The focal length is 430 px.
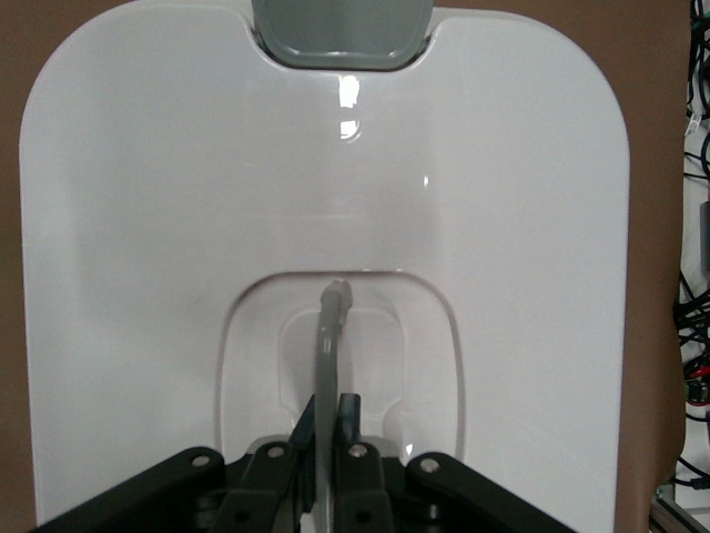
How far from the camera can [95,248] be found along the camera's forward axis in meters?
0.154

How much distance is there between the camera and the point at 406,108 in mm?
154

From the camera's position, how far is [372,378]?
0.539 ft

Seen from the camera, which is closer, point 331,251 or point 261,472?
point 261,472

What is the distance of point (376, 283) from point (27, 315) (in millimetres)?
127

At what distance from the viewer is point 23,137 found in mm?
147

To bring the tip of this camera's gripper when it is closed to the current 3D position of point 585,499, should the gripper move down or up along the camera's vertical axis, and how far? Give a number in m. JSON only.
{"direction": "down", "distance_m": 0.031}

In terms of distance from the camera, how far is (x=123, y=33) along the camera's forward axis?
0.146 meters

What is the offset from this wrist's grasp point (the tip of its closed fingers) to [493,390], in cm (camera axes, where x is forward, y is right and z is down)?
(0.2, 6.3, -1.6)

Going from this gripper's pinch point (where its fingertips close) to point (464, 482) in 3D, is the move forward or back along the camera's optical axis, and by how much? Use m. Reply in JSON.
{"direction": "back", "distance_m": 0.061}

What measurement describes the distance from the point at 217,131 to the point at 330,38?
0.166 feet

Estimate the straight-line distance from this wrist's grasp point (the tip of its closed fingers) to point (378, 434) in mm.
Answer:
18

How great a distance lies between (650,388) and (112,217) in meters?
0.683

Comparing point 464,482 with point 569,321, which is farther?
point 569,321

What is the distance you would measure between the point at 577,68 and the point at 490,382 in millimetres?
123

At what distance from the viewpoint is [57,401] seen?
159 millimetres

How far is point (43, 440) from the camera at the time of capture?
159 mm

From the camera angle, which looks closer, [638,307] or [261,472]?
[261,472]

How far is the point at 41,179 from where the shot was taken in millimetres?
149

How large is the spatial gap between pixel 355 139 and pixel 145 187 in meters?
0.077

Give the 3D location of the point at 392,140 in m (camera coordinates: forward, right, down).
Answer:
(0.156, 0.012, -0.047)

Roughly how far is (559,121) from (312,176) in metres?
0.095

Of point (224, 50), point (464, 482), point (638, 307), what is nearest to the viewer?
point (464, 482)

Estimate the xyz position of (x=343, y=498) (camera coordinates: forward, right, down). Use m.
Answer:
(0.091, -0.003, 0.048)

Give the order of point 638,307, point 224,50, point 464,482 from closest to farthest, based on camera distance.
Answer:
point 464,482, point 224,50, point 638,307

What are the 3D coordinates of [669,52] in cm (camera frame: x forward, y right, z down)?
(53.9, 39.2, -27.6)

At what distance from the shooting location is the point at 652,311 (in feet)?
1.899
